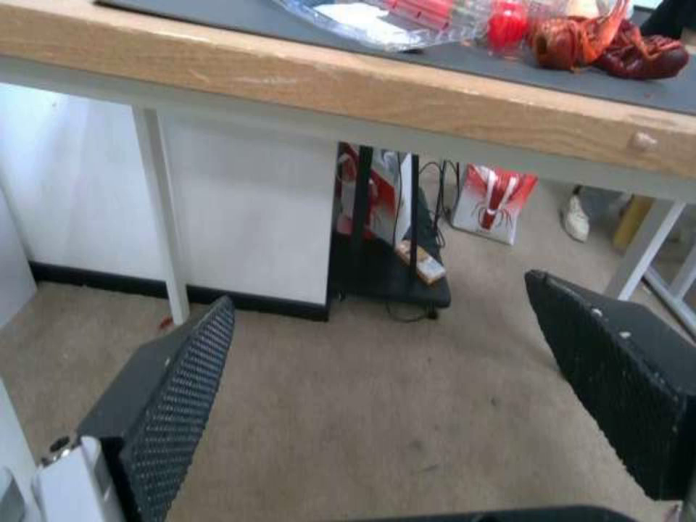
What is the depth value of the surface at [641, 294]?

About 1.496 m

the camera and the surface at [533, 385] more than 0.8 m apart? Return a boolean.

True

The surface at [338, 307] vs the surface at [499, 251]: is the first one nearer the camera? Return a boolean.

True

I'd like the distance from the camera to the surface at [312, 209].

About 0.959 m

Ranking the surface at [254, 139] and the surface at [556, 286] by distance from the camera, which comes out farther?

The surface at [254, 139]

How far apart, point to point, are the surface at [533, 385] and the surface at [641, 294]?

About 0.828 m

